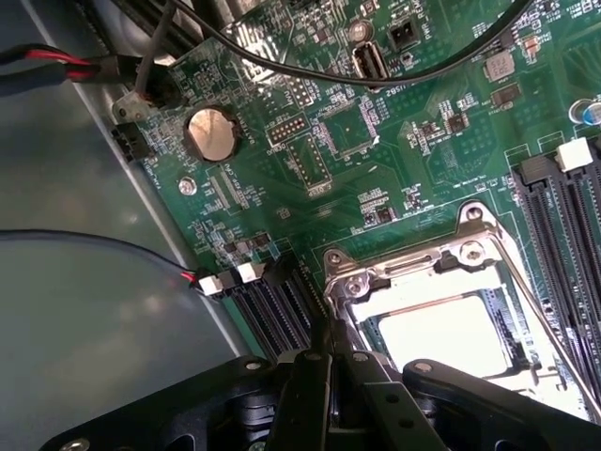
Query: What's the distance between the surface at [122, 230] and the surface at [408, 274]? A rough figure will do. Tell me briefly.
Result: Looks like 115 mm.
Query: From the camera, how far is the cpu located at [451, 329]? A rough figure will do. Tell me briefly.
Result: 146 mm, roughly.
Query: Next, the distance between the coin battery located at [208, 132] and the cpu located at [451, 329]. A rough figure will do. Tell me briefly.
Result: Approximately 123 mm.
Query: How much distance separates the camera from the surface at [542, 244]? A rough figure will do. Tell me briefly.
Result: Around 130 mm.
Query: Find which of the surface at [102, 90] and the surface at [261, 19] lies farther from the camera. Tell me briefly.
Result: The surface at [102, 90], it's more distant.
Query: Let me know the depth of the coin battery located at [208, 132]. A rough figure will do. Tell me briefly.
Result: It's about 143 mm away.
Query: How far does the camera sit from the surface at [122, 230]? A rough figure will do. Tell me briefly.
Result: I'd say 147 mm.
